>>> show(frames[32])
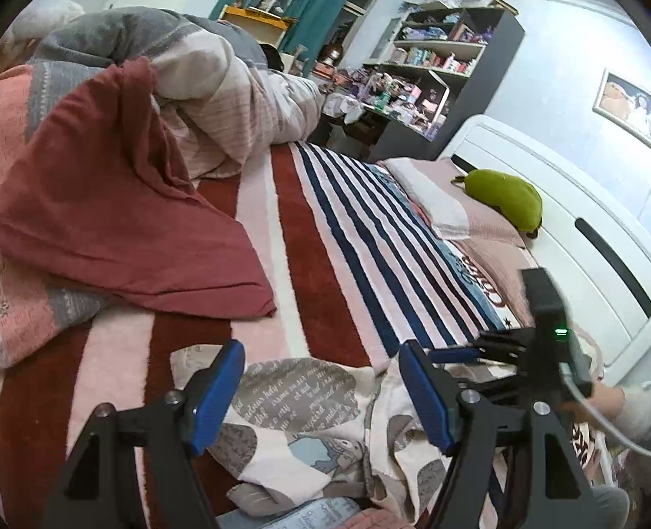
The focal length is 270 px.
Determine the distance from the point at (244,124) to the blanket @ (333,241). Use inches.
around 10.3 inches
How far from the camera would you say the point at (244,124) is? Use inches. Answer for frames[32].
around 15.7 inches
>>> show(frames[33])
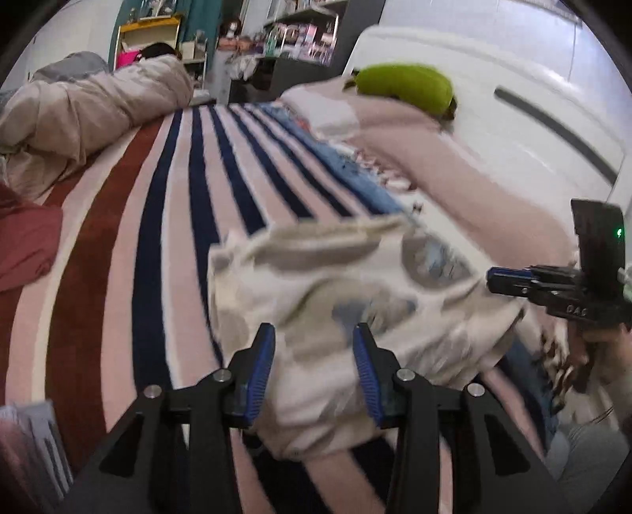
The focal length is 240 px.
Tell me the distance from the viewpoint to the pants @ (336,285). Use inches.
around 7.1 inches
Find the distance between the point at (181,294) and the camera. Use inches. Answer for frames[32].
around 8.5 inches
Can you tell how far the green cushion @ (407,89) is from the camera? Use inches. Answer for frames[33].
around 24.0 inches
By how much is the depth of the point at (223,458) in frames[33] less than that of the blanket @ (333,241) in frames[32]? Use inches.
16.9 inches
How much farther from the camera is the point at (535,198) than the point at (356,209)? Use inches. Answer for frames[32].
around 5.1 inches
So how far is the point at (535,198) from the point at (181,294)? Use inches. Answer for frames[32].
around 46.3 inches
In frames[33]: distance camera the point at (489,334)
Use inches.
around 6.3 inches
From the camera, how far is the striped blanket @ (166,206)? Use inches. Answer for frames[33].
around 11.5 inches
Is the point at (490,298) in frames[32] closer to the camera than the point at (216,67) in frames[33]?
yes
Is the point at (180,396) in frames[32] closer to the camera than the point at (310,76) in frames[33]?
yes
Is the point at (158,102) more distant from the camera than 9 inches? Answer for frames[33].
yes
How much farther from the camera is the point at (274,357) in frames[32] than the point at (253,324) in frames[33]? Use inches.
3.3 inches
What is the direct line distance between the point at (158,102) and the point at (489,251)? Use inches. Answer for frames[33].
around 39.6 inches
